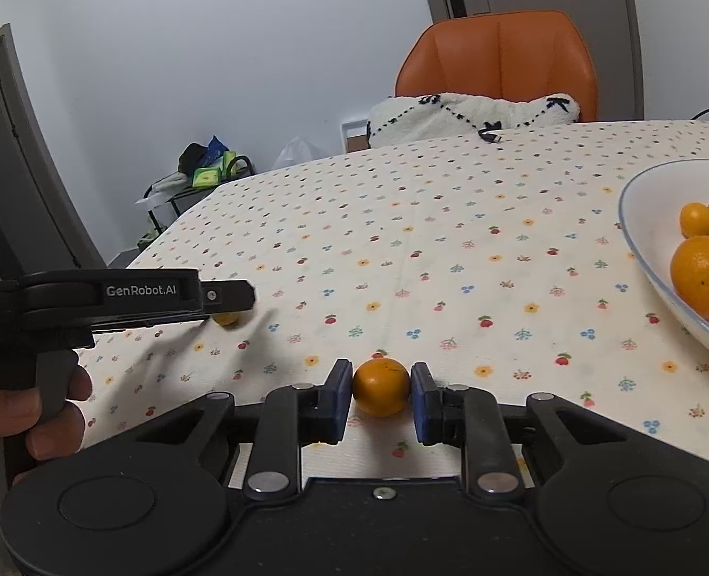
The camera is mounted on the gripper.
1. Looking from the camera, how much further away is the worktop near (478, 224) than the small orange near (380, 385)? No need to be exact. Tell me briefly.
5 inches, approximately.
2. Tell me: pixel (120, 367) or pixel (341, 58), which is nearer the camera? Answer in a sentence.
Pixel (120, 367) sits closer.
3. How far from the camera would you say pixel (433, 426) is? No need to be exact. Answer in a sentence.
Pixel (433, 426) sits about 4 inches away.
4. Estimate depth: pixel (285, 456). No need to be exact. Answer in a sentence.
It's 3 inches away.
5. What distance separates pixel (79, 362) from the camera? No need to be exact. Answer in a sentence.
It's 10 inches away.
6. Pixel (463, 194): how much farther than pixel (166, 379)? No need to be exact. Tell me briefly.
3 inches.
7. How long would a straight line from the worktop near (478, 224) to the small orange near (380, 385) be? No need to be exact. Tell me briefly.
About 7 inches apart.
8. Next, the distance between pixel (433, 426) and pixel (166, 379). No need to be exact. Answer in a sentence.
That's roughly 7 inches.
